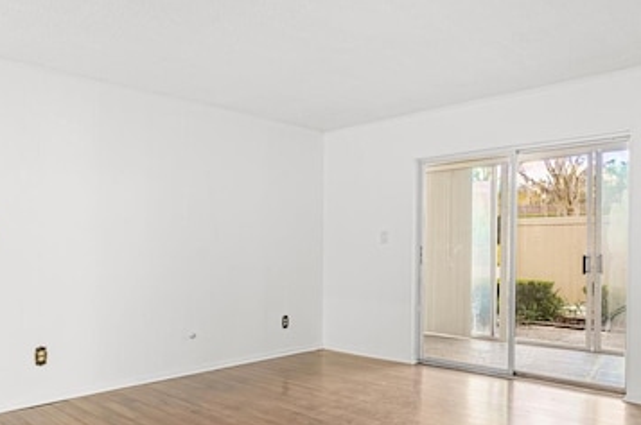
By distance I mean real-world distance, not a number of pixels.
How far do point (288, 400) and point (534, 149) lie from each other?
3149mm

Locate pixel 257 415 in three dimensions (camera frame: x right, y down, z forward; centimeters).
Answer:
(-46, 149, 377)

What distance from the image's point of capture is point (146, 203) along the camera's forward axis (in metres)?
4.81

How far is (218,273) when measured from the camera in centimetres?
537

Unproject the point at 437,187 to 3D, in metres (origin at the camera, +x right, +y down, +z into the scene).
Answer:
(1.33, -0.26, 6.33)

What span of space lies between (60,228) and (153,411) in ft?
5.37

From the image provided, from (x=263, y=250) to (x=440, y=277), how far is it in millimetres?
2082

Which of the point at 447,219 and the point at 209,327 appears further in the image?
the point at 447,219

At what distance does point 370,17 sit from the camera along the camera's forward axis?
337 cm

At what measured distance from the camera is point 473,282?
6098 millimetres

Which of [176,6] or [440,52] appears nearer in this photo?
[176,6]

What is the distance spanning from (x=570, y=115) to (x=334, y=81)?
2012 mm

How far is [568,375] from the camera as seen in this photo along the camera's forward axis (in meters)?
4.99

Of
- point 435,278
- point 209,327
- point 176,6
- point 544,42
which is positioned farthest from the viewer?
point 435,278

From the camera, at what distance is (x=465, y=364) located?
536 cm

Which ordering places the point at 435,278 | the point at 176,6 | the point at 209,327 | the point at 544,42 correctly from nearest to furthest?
the point at 176,6 < the point at 544,42 < the point at 209,327 < the point at 435,278

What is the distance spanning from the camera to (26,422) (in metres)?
3.52

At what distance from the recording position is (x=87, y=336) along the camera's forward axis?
4.30 m

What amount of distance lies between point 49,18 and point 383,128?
144 inches

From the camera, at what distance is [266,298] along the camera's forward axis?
5.82 meters

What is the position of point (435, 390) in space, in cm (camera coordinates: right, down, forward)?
(98, 154, 454)

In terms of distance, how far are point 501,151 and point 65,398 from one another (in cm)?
440

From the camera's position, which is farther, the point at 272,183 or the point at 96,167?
the point at 272,183
